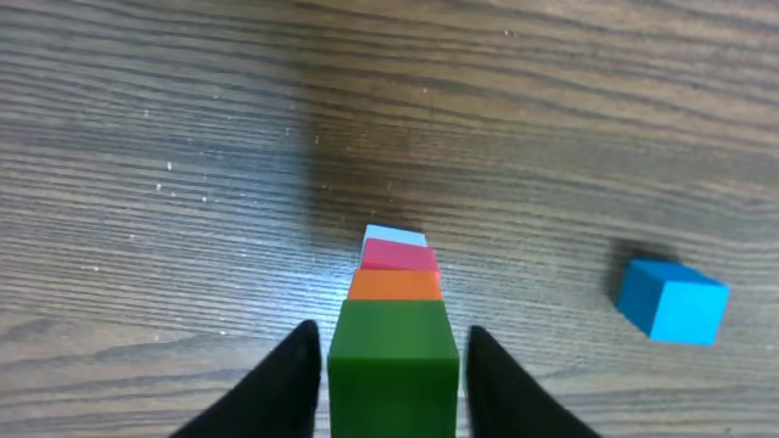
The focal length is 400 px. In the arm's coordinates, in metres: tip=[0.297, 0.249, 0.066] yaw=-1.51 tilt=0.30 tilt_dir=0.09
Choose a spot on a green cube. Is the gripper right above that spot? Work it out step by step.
Green cube: pixel (392, 347)
Going straight down, the gripper lands at: (388, 345)
Error right in the image: about 0.000 m
Error up in the image: about 0.008 m
Image right, in the arm's axes = (cos(yaw), sin(yaw)) = (cos(-1.51), sin(-1.51)) = (0.061, -0.998)
Image up, in the arm's axes = (-sin(yaw), cos(yaw)) = (0.998, 0.061)
Move = error right * image right + error up * image up = 0.000 * (0.061, -0.998) + 0.008 * (0.998, 0.061) = (0.008, 0.000) m
Target = tip + move = (0.297, 0.249) + (0.008, 0.000) = (0.305, 0.249) m
Length of the move = sqrt(0.008^2 + 0.000^2) = 0.008 m
Lined up (within 0.02 m)? 0.008 < 0.02, so yes
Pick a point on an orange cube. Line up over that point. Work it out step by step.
Orange cube: pixel (394, 284)
Going straight down, the gripper lands at: (388, 345)
Error right in the image: about 0.002 m
Error up in the image: about 0.011 m
Image right, in the arm's axes = (cos(yaw), sin(yaw)) = (cos(-1.51), sin(-1.51)) = (0.061, -0.998)
Image up, in the arm's axes = (-sin(yaw), cos(yaw)) = (0.998, 0.061)
Move = error right * image right + error up * image up = 0.002 * (0.061, -0.998) + 0.011 * (0.998, 0.061) = (0.011, -0.001) m
Target = tip + move = (0.297, 0.249) + (0.011, -0.001) = (0.308, 0.248) m
Length of the move = sqrt(0.011^2 + (-0.001)^2) = 0.011 m
Lined up already (within 0.02 m)? 0.011 < 0.02, so yes
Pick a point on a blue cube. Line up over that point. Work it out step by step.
Blue cube: pixel (670, 299)
Going straight down, the gripper lands at: (388, 345)
Error right in the image: about 0.111 m
Error up in the image: about -0.008 m, ignoring height (the point only appears above the landing spot because of the viewpoint)
Image right, in the arm's axes = (cos(yaw), sin(yaw)) = (cos(-1.51), sin(-1.51)) = (0.061, -0.998)
Image up, in the arm's axes = (-sin(yaw), cos(yaw)) = (0.998, 0.061)
Move = error right * image right + error up * image up = 0.111 * (0.061, -0.998) + (-0.008) * (0.998, 0.061) = (-0.001, -0.111) m
Target = tip + move = (0.297, 0.249) + (-0.001, -0.111) = (0.296, 0.138) m
Length of the move = sqrt((-0.001)^2 + (-0.111)^2) = 0.111 m
Lined up already (within 0.02 m)? 0.111 >= 0.02, so no
